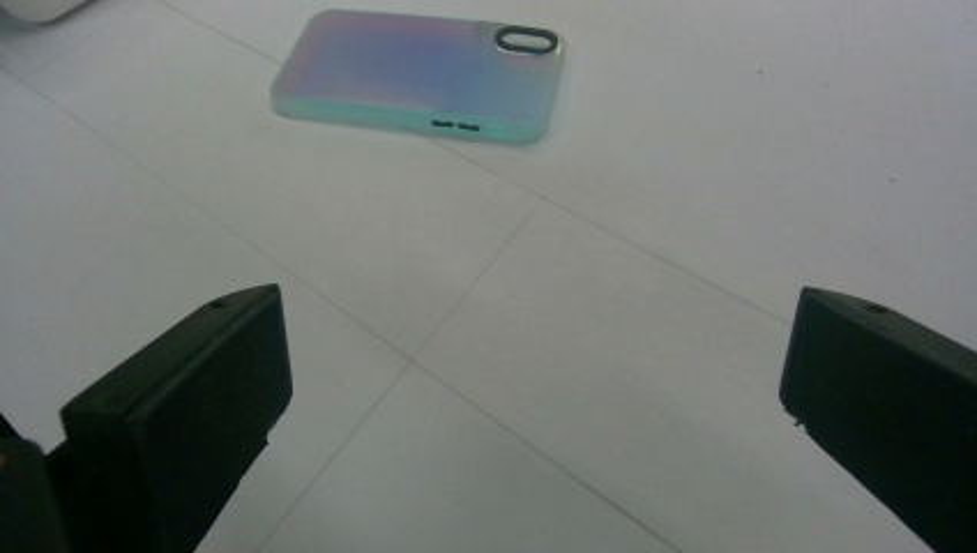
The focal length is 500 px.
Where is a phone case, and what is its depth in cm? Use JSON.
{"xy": [436, 74], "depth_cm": 25.5}
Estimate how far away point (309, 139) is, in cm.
25.4
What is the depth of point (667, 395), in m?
0.180
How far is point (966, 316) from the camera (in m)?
0.184
